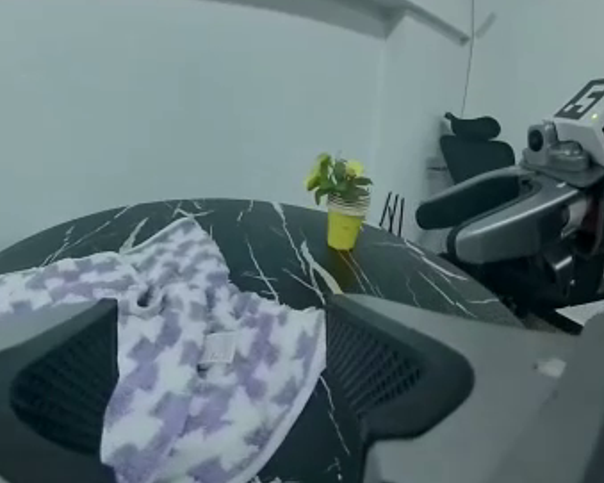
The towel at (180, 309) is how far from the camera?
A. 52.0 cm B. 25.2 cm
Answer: B
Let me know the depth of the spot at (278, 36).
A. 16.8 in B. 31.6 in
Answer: B
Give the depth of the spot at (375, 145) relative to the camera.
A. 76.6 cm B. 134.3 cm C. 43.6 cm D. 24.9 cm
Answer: B
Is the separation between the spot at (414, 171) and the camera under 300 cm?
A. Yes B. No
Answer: A
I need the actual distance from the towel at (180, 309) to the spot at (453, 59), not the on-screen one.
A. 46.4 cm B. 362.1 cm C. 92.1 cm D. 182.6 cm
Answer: D
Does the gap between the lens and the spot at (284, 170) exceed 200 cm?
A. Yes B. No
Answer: B
